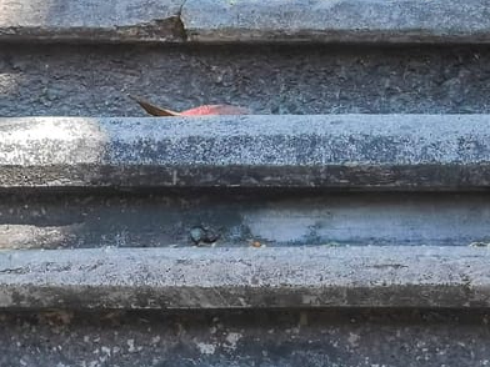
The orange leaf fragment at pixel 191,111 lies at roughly 105.6 centimeters from the camera.
